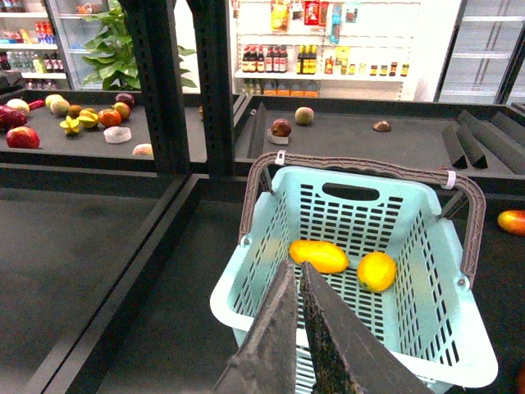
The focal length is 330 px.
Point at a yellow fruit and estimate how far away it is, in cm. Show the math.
Pixel: (329, 258)
Opposite edges: (290, 255), (347, 258)
Apparent size = sqrt((347 - 290)**2 + (258 - 255)**2) = 57 px
True size ~ 11.3 cm
Distance from the camera = focal length * true size / apparent size = 330 * 11.3 / 57 = 65.4 cm
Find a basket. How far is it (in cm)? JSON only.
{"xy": [425, 319], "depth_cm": 43.5}
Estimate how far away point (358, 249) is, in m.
0.669
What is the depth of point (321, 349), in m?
0.074
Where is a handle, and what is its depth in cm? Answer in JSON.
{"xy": [467, 188], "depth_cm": 37.6}
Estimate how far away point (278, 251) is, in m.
0.603
